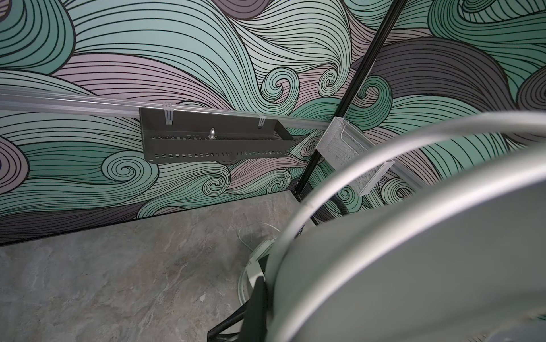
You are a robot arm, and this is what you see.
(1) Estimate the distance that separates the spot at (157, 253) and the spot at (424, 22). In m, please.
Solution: Somewhere around 1.069 m.
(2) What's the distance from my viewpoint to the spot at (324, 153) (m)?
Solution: Estimated at 0.831 m.
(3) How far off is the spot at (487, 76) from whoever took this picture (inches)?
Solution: Depth: 19.6 in.
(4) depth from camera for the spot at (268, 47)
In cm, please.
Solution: Close to 53.8 cm.
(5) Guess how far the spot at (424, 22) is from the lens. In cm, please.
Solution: Estimated at 58.6 cm.
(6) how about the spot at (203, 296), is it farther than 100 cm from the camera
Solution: Nope
